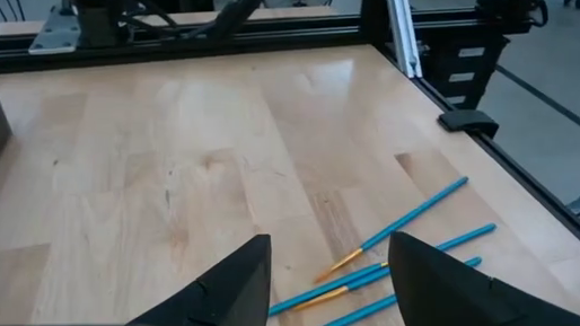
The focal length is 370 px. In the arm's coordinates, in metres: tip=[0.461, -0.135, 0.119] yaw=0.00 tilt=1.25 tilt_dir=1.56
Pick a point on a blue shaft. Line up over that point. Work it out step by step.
Blue shaft: at (428, 204)
Going straight down, the gripper lands: below the picture
Gap right in the picture ≈ 0.099 m
Gap up in the picture ≈ 0.141 m
Picture right, in the arm's axes = (cos(yaw), sin(yaw)) = (cos(0.00), sin(0.00)) = (1.000, 0.000)
Picture up, in the arm's axes = (-sin(yaw), cos(yaw)) = (0.000, 1.000)
Move = gap right × picture right + gap up × picture up = 0.099 × (1.000, 0.000) + 0.141 × (0.000, 1.000) = (0.099, 0.141) m
Target = tip + move = (0.461, -0.135) + (0.099, 0.141) = (0.560, 0.006) m
Length of the move = √(0.099² + 0.141²) = 0.172 m
Lined up before the move (within 0.02 m)? 0.172 ≥ 0.02, so no
